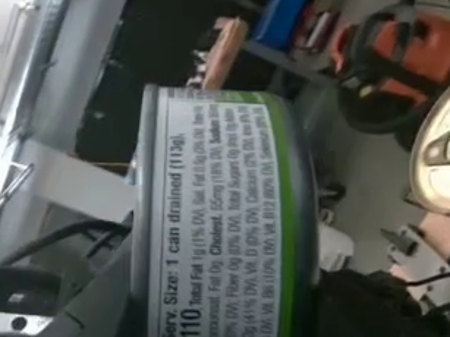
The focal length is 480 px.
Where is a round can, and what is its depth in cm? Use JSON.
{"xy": [225, 251], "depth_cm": 8.2}
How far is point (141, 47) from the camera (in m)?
4.58
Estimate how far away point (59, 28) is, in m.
4.73
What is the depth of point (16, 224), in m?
5.34
